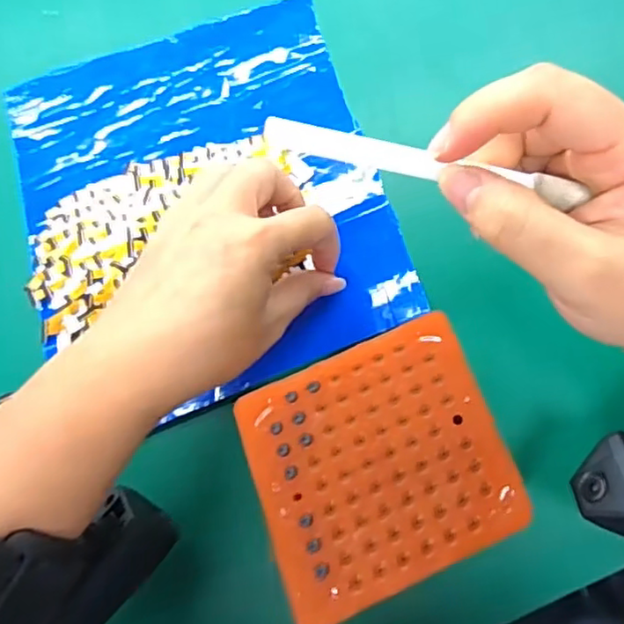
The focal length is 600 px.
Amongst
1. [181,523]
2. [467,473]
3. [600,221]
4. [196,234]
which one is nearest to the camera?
[600,221]

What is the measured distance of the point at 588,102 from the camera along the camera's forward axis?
0.494ft

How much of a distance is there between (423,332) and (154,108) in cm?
24.0

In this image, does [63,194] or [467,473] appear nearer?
[467,473]

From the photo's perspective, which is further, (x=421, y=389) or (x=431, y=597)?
(x=431, y=597)

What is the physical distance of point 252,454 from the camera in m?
0.246

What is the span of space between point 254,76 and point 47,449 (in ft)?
0.782

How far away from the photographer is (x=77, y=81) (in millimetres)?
405

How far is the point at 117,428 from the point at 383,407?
0.315 ft

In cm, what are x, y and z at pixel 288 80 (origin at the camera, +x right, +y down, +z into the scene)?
(-1.3, -14.5, 36.8)

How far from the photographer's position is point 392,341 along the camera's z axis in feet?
0.800

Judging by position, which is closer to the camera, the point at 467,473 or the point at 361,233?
the point at 467,473

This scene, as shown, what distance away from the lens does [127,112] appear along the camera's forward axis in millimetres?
389

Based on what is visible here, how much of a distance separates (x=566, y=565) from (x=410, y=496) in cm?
10.8

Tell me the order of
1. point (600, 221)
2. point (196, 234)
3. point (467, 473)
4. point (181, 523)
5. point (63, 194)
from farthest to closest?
1. point (63, 194)
2. point (181, 523)
3. point (196, 234)
4. point (467, 473)
5. point (600, 221)

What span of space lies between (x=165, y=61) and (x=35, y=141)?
0.293ft

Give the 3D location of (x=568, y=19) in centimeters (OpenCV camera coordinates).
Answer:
(15.7, -18.0, 32.5)

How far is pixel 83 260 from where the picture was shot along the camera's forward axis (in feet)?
1.206

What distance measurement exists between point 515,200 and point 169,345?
149 mm

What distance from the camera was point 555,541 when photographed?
28.3 centimetres

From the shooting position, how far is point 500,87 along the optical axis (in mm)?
156

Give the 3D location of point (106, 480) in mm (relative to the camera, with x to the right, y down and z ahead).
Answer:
(-70, 58, 257)

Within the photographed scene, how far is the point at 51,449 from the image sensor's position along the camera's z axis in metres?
0.238
